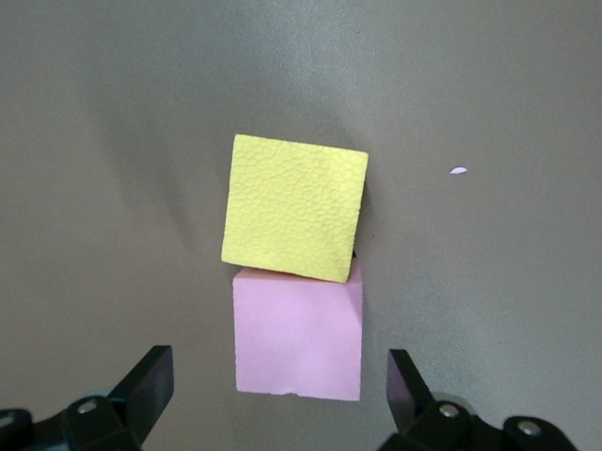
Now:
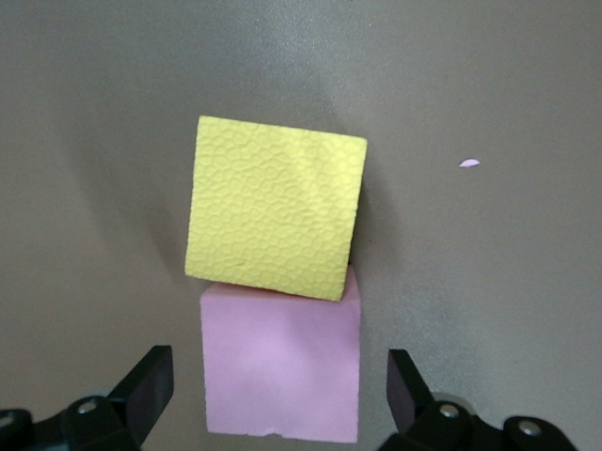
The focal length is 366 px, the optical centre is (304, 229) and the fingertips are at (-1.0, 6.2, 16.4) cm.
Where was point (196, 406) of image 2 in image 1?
[227, 369]
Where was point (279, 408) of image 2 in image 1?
[296, 371]
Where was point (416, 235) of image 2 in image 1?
[412, 232]
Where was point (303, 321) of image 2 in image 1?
[316, 299]
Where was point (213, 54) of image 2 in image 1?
[240, 77]
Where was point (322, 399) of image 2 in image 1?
[331, 364]
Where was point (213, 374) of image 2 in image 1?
[243, 342]
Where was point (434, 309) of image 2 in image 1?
[428, 296]
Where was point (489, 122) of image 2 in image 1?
[475, 136]
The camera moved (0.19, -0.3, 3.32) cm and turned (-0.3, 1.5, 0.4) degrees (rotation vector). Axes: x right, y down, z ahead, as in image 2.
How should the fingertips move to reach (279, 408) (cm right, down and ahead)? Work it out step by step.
In image 1: (296, 371)
Lens distortion: small
With the camera's turn undone = (296, 371) rotated by (0.3, -1.5, -0.4) degrees = (287, 369)
Disparity in y = 369 - 408 = -39 px
Pixels from centre = 369 - 229 = 140 px
Depth = (focal length * move down - pixels from centre * move ahead) / disparity = (366 * (-0.3) - 140 * 3.32) / (-39) = (-109.8 - 464.8) / (-39) = -574.6 / (-39) = 14.7 cm
Right of the camera = (x - centre x) * depth / focal length = (279 - 304) * 14.7 / 366 = -1.0 cm
Down from the camera = (y - centre y) * depth / focal length = (408 - 229) * 14.7 / 366 = 7.2 cm
Offset = (right, down, depth) - fingertips = (-1.0, 7.2, 14.7) - (-1.0, 6.2, 16.4) = (0.0, 1.0, -1.7) cm
Between the fingers? yes
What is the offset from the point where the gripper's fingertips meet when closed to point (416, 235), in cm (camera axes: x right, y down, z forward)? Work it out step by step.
In image 1: (412, 232)
Lens distortion: small
With the camera's turn undone = (412, 232) rotated by (0.3, -1.5, -0.4) degrees = (402, 229)
Disparity in x = 402 - 416 = -14 px
Pixels from centre = 402 - 304 = 98 px
Depth = (focal length * move right - pixels from centre * move ahead) / disparity = (366 * 0.19 - 98 * 3.32) / (-14) = (69.54 - 325.36) / (-14) = -255.82 / (-14) = 18.3 cm
Right of the camera = (x - centre x) * depth / focal length = (416 - 304) * 18.3 / 366 = 5.6 cm
Down from the camera = (y - centre y) * depth / focal length = (235 - 229) * 18.3 / 366 = 0.3 cm
Offset = (right, down, depth) - fingertips = (5.6, 0.3, 18.3) - (-1.0, 6.2, 16.4) = (6.6, -5.9, 1.9) cm
Between the fingers? no
